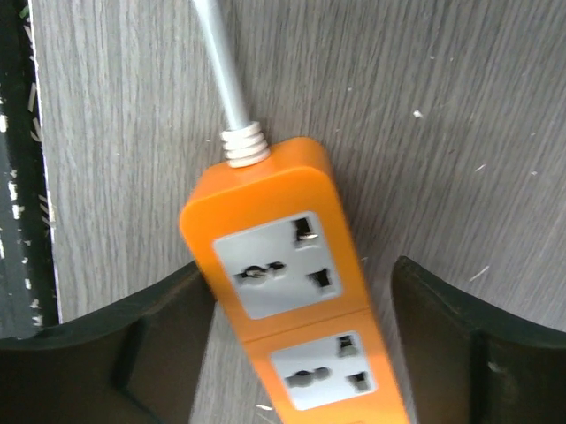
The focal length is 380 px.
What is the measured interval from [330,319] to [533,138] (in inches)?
3.91

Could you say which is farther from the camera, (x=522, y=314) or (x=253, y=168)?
(x=522, y=314)

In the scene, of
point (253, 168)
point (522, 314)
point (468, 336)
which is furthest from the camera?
point (522, 314)

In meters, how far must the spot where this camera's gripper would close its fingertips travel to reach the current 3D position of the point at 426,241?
0.052

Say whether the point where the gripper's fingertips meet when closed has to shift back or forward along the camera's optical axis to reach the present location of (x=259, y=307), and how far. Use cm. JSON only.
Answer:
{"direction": "back", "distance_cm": 2.2}

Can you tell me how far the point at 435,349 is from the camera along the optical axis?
0.093 metres

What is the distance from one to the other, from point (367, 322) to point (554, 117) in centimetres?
9.9

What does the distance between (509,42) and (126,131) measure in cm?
13.3

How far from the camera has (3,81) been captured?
132 mm

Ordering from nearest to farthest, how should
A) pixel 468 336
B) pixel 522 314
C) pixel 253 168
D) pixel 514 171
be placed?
pixel 468 336 → pixel 253 168 → pixel 514 171 → pixel 522 314

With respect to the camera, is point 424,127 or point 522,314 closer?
point 424,127

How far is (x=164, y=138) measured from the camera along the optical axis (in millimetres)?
138

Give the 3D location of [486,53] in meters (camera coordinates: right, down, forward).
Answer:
(0.068, -0.053, 0.123)

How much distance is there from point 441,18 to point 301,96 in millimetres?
51

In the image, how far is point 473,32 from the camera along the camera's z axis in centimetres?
12.0

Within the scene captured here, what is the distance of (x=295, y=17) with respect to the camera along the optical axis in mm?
120

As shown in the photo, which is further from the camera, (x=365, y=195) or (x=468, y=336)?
(x=365, y=195)

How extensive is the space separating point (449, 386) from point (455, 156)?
0.085m

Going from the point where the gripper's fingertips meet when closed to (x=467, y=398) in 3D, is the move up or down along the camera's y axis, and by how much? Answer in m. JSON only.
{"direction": "down", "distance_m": 0.018}

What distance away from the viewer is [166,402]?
0.099 metres

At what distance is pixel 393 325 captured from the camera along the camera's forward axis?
0.171 metres

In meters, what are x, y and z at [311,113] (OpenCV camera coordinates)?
(0.010, -0.034, 0.133)

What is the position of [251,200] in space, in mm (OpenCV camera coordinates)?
(-9, -3, 110)

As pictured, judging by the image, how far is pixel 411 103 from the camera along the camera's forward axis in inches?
5.13

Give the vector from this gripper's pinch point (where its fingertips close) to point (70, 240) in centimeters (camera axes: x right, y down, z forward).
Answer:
(-9.1, -0.9, 0.7)

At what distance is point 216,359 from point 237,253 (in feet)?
0.285

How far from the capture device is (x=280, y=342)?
0.133 metres
